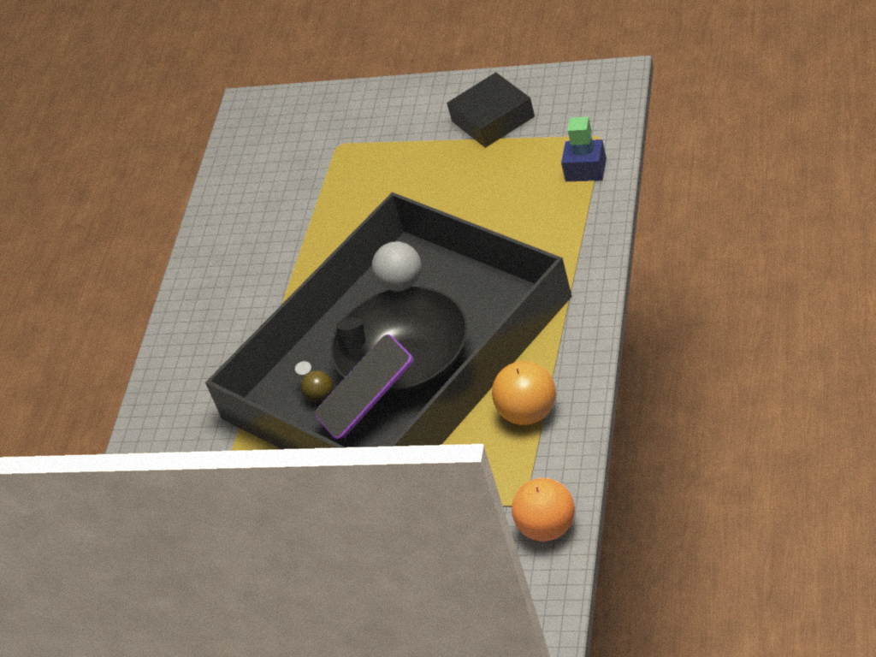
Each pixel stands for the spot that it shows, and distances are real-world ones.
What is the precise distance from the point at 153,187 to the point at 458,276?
158.2cm

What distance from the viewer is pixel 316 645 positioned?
2.02m

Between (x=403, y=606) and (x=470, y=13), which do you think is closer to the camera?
(x=403, y=606)

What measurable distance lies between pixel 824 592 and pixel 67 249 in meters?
1.79

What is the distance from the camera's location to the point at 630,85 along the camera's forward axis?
9.540ft

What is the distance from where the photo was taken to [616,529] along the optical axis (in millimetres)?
3248

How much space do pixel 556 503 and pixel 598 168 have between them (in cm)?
62.6

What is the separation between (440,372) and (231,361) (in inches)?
11.24

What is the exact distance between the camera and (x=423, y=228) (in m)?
2.75

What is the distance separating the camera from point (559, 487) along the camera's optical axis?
233.3cm

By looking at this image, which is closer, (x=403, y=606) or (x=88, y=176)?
(x=403, y=606)

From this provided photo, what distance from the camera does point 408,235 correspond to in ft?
9.12

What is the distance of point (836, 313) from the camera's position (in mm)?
3468

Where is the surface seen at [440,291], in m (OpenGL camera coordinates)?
(0.004, 0.051, -2.688)

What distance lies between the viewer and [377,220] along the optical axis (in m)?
2.73

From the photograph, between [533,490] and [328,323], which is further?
[328,323]

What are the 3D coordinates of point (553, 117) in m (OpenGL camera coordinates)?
(0.172, 0.314, -2.897)
